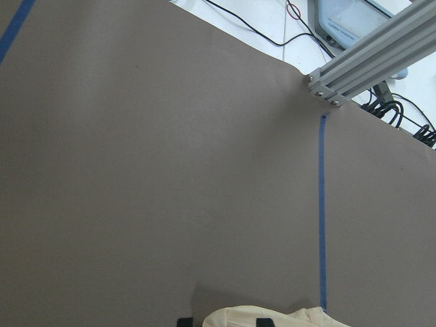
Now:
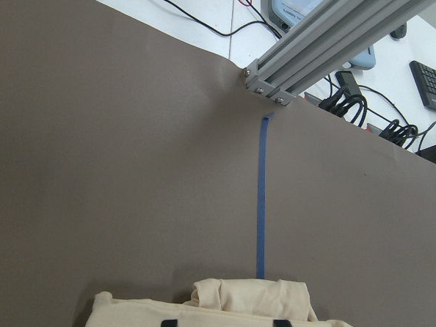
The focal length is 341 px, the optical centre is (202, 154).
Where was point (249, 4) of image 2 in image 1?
[299, 18]
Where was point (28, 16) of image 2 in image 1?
[156, 30]
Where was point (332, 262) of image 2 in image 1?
[375, 236]
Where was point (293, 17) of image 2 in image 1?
[337, 30]
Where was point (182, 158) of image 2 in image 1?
[264, 143]
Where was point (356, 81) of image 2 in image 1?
[389, 89]
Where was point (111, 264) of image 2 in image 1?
[221, 217]
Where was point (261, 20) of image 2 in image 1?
[309, 32]
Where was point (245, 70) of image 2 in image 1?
[308, 76]
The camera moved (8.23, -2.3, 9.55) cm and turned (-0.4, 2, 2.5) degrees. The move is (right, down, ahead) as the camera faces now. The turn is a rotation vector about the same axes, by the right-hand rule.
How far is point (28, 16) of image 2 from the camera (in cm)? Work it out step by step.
Same point in image 1: (156, 30)
Lens distortion: small
With the camera's turn undone = (156, 30) rotated by (0.4, -2, -2.5) degrees = (138, 29)
Disparity in x = 138 - 28 = 110 px
Pixels from centre = 138 - 202 = -64 px
Depth = (focal length * move right - pixels from centre * move ahead) / disparity = (341 * 8.23 - (-64) * 9.55) / 110 = (2806.43 - (-611.2)) / 110 = 3417.63 / 110 = 31.1 cm
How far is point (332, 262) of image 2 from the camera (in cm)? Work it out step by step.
Same point in image 1: (375, 236)
Lens distortion: small
With the camera's turn undone = (375, 236) rotated by (0.4, -2, -2.5) degrees = (363, 225)
Disparity in y = 225 - 262 = -37 px
Pixels from centre = 225 - 154 = 71 px
Depth = (focal length * move down - pixels from centre * move ahead) / disparity = (341 * (-2.3) - 71 * 9.55) / (-37) = (-784.3 - 678.05) / (-37) = -1462.35 / (-37) = 39.5 cm
